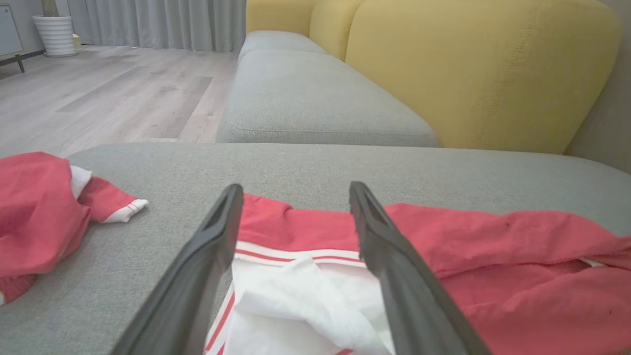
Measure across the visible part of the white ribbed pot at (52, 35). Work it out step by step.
Actual size ≈ 28.8 cm
Edges: (41, 37), (73, 32)
Size in the image = sqrt((73 - 41)^2 + (37 - 32)^2) = 32 px
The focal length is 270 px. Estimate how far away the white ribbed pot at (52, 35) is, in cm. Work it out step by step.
Depth = focal length * actual size / size in the image = 270 * 28.8 / 32 = 243.0 cm
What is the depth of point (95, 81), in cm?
197.3
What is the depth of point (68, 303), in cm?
19.9
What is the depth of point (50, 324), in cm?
18.5
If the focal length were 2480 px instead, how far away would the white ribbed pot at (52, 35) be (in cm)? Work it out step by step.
Depth = focal length * actual size / size in the image = 2480 * 28.8 / 32 = 2232.0 cm
